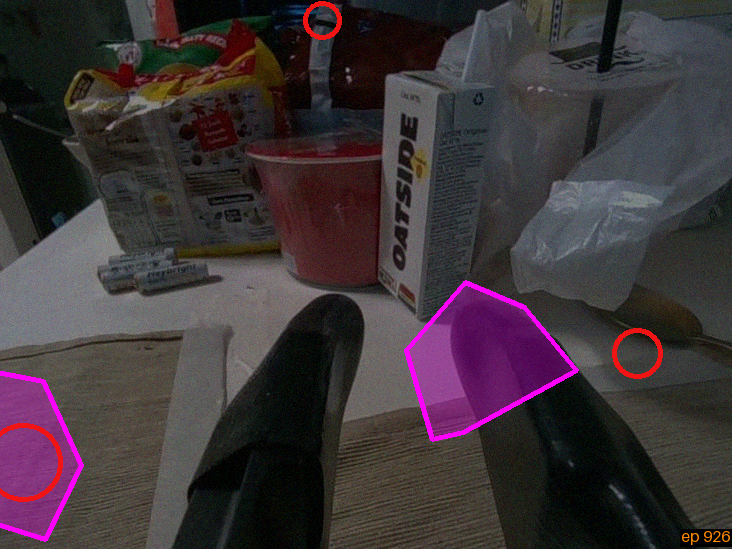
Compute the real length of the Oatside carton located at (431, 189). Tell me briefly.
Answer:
It's about 12.2 centimetres long.
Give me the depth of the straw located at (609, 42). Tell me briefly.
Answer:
It's 20.4 centimetres away.
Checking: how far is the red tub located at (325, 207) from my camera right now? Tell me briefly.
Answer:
Approximately 26.0 centimetres.
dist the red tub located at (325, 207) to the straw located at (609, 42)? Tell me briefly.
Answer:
Estimated: 15.8 centimetres.
